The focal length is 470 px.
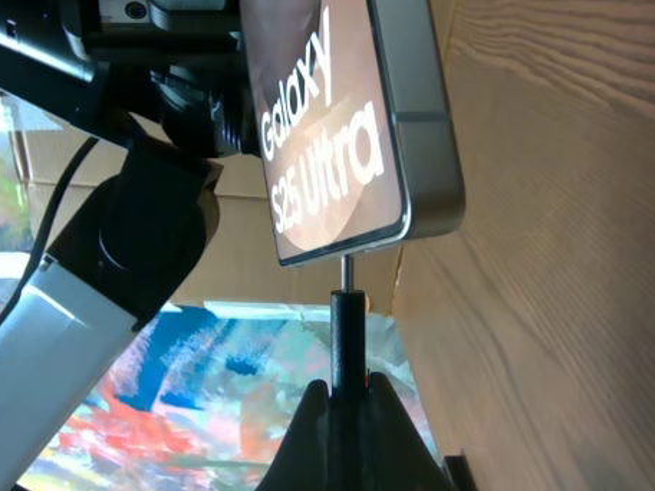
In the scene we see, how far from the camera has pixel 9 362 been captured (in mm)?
223

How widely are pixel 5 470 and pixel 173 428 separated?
822mm

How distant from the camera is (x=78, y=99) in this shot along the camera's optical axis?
210 mm

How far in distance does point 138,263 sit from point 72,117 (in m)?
0.073

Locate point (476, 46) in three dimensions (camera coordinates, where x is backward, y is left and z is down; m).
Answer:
(-0.533, -0.172, -0.231)

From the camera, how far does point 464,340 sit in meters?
0.526

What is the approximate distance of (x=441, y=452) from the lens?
0.572 meters

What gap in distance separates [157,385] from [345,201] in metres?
0.965

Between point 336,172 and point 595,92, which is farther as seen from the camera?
point 595,92

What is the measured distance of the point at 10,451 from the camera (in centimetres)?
23.7

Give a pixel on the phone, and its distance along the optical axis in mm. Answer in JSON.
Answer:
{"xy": [336, 129], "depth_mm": 76}

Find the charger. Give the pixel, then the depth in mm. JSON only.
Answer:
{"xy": [346, 319], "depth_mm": 92}

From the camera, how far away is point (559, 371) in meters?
0.347

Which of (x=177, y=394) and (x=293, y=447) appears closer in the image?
(x=293, y=447)

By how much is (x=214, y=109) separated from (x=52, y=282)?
0.369 feet

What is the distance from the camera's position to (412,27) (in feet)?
0.197

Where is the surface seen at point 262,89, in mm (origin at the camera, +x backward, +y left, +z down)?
(-118, 17, -40)

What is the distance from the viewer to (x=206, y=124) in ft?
0.687

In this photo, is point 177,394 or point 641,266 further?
point 177,394
